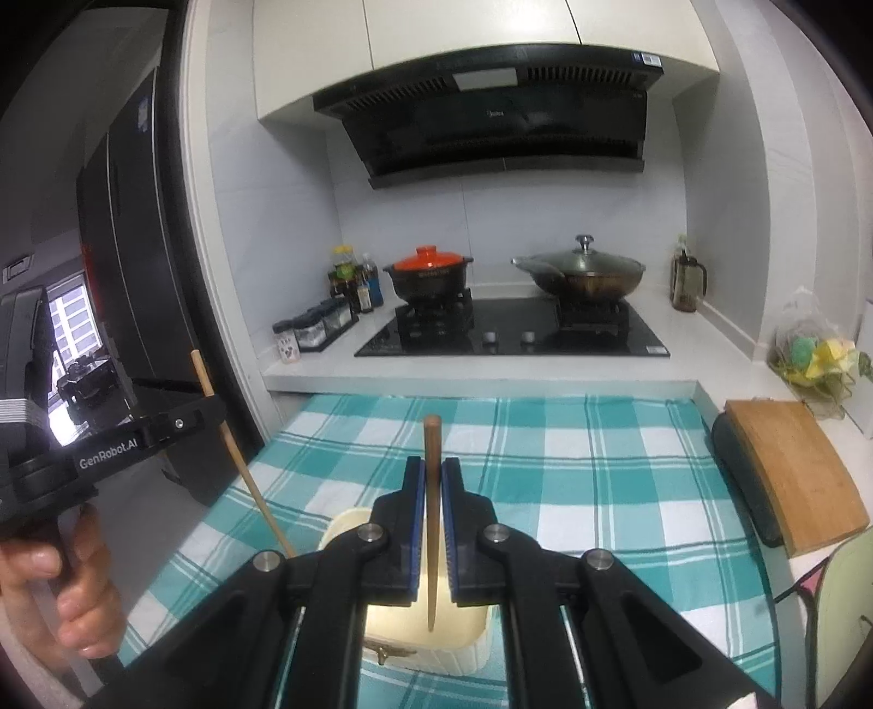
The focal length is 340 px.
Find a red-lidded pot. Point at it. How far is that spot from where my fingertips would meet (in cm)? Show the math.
Where the fingertips would meet: at (433, 469), depth ≈ 12.9 cm
Red-lidded pot: at (429, 276), depth ≈ 81.8 cm
Ahead = object depth - fingertip depth = 81.8 - 12.9 = 68.9 cm
Right of the fingertips ≈ -0.5 cm
Down from the fingertips ≈ -28.9 cm
Distance = sqrt(ahead^2 + right^2 + down^2) = sqrt(68.9^2 + (-0.5)^2 + (-28.9)^2) = 74.7 cm
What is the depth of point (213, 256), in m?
0.62
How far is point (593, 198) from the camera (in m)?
0.87
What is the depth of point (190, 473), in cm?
124.9
